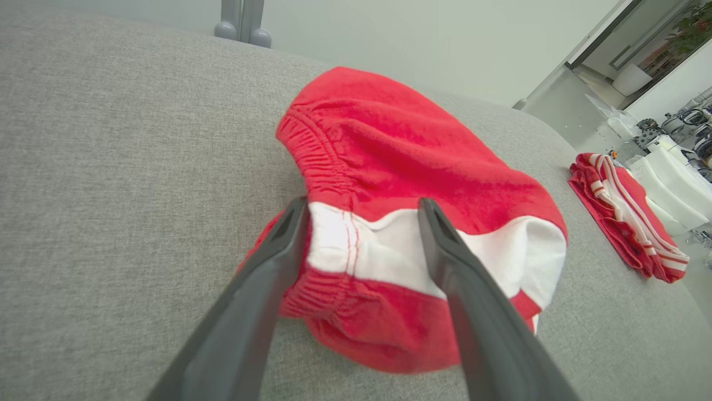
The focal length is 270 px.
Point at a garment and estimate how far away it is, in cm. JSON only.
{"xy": [384, 152], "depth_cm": 12.0}
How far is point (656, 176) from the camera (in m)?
1.437
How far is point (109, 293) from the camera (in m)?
0.111
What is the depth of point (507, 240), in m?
0.124
